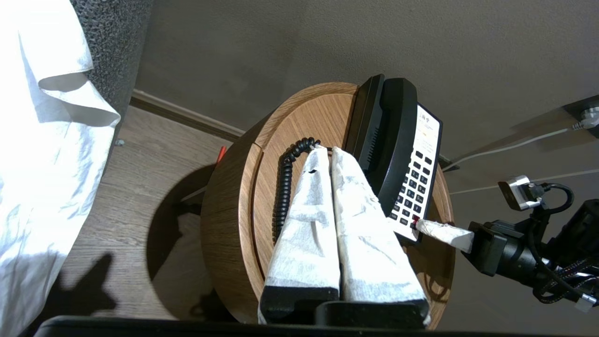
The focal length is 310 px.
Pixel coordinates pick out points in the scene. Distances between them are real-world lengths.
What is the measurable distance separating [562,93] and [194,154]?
2.901 feet

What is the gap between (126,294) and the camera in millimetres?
782

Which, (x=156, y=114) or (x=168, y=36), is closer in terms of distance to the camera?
(x=168, y=36)

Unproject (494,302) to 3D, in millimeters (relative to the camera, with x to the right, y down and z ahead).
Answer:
(595, 408, 943)

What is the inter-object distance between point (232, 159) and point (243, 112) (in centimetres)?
45.3

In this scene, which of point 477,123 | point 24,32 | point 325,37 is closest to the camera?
point 24,32

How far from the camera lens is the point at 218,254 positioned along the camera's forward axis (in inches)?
14.94

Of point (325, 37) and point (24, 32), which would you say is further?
point (325, 37)

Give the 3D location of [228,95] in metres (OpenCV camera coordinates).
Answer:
(-0.187, -0.189, 0.742)

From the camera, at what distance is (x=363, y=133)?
40.2 cm

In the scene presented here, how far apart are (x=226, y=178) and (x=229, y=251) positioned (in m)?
0.091

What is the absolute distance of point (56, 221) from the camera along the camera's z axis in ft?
0.819

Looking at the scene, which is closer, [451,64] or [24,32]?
[24,32]

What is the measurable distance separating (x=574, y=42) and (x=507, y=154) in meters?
0.419

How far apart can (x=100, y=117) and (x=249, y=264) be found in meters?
0.194

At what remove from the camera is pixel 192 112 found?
2.790 feet

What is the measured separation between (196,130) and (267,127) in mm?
617

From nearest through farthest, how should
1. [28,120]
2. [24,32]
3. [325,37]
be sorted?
1. [24,32]
2. [28,120]
3. [325,37]

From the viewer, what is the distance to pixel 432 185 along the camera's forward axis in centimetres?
46.3

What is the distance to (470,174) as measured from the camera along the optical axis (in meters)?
0.977

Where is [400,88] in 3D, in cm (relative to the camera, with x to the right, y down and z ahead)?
(13.2, -11.4, 41.3)

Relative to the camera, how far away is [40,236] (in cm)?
24.5

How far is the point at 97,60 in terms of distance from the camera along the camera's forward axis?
0.212 metres
